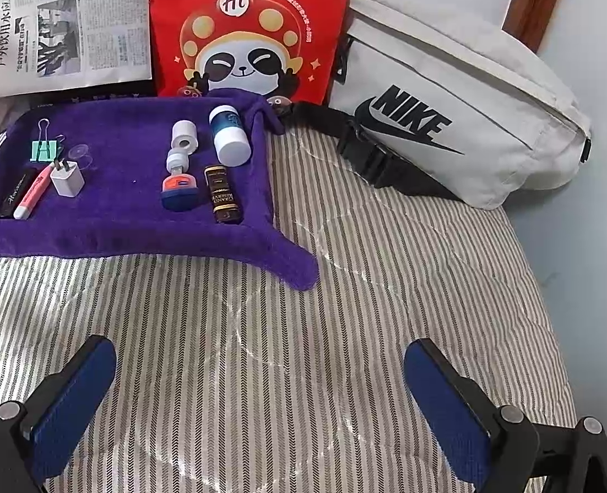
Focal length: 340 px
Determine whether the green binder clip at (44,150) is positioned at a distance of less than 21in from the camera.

yep

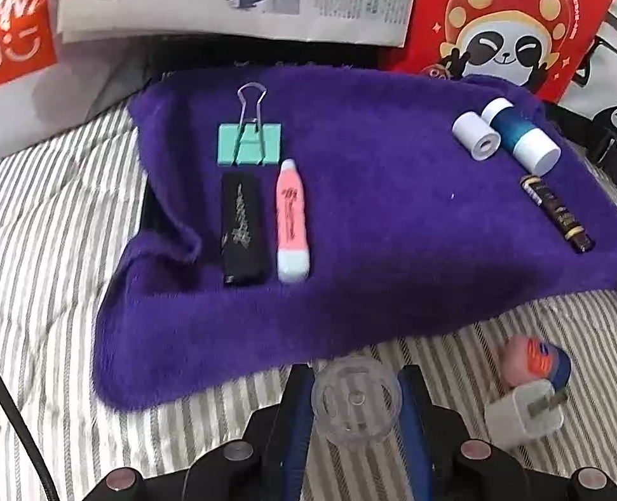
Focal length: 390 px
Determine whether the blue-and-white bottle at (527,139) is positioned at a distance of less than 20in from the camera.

yep

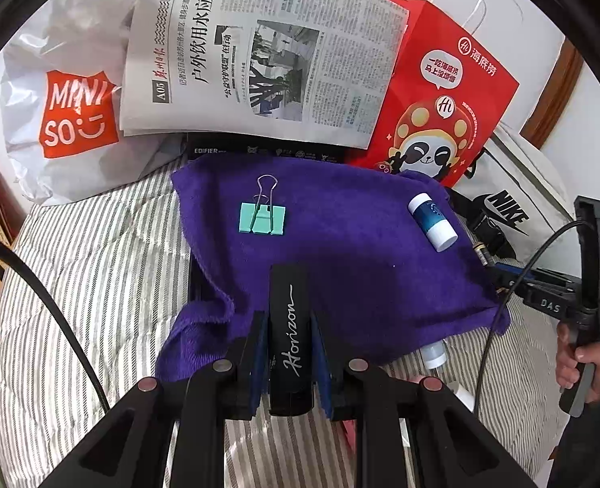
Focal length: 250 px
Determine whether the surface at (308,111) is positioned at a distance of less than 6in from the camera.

nope

